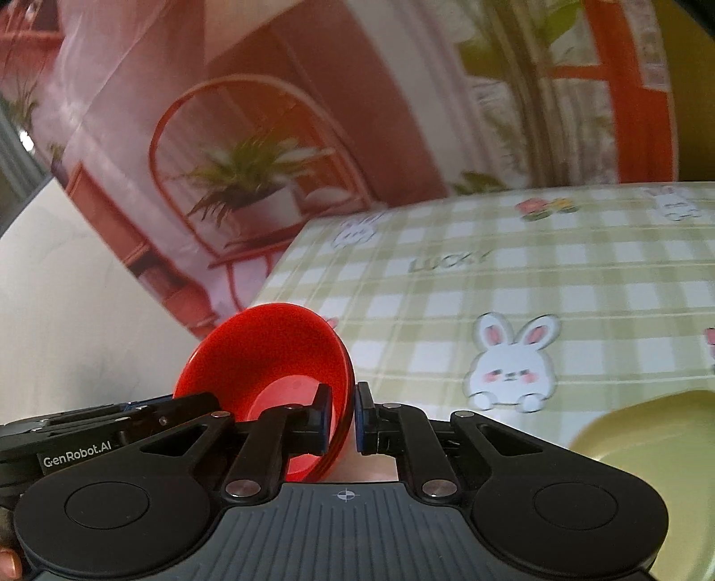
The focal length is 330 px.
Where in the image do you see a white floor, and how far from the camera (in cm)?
(54, 313), 81.6 cm

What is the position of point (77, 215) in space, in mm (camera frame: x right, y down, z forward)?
(-844, -319, 798)

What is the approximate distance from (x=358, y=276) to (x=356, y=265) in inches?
1.02

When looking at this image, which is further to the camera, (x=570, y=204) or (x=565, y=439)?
(x=570, y=204)

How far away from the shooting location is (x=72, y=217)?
788 millimetres

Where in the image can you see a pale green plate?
(653, 438)

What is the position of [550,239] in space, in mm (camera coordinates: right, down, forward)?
(230, -83, 315)

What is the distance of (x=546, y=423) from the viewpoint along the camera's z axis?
0.665 feet

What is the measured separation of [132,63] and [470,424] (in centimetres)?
67.8

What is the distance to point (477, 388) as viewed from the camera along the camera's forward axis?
0.824 ft

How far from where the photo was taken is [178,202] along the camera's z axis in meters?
0.64

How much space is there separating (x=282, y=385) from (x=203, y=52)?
0.50 m

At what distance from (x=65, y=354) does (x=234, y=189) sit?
34.51 inches

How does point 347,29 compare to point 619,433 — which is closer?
point 619,433

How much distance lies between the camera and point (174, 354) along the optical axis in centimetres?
113.7

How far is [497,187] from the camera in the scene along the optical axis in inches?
18.49

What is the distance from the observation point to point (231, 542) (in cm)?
4.2

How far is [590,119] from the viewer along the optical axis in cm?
30.7
